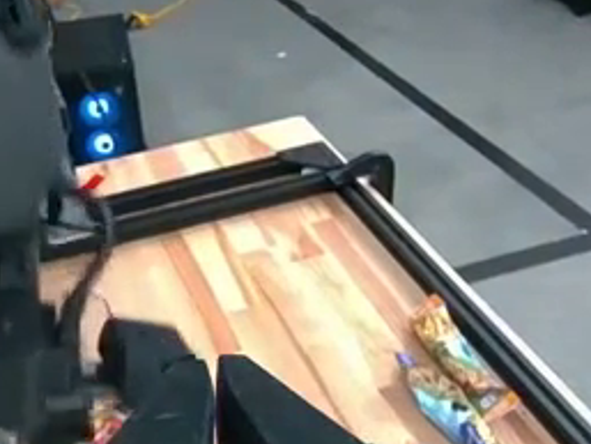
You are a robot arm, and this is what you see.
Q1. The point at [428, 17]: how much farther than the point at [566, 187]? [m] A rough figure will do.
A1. 1.2 metres.

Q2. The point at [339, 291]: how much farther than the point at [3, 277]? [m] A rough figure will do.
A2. 0.5 metres.

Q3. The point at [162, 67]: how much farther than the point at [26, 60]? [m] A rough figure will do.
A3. 3.1 metres.

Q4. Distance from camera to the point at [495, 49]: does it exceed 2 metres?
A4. Yes.

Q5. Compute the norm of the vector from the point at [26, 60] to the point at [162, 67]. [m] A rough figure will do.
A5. 3.2 metres.

